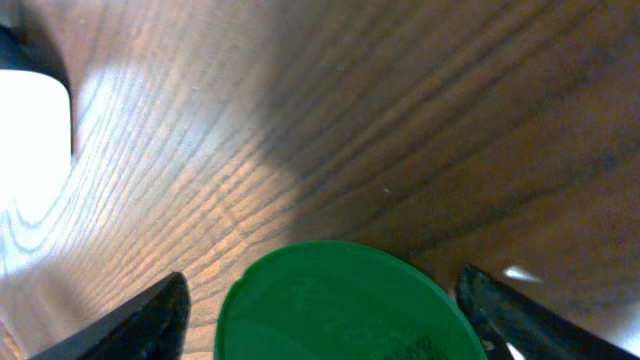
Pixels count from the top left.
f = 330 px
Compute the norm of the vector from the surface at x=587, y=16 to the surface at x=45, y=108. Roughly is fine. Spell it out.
twenty-four centimetres
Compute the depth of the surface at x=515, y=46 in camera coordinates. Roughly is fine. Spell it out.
seven centimetres
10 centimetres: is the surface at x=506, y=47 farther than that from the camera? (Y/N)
N
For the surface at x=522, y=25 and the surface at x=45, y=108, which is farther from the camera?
the surface at x=45, y=108
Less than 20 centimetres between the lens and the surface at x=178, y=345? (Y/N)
Y
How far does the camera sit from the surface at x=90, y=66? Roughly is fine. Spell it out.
seventeen centimetres
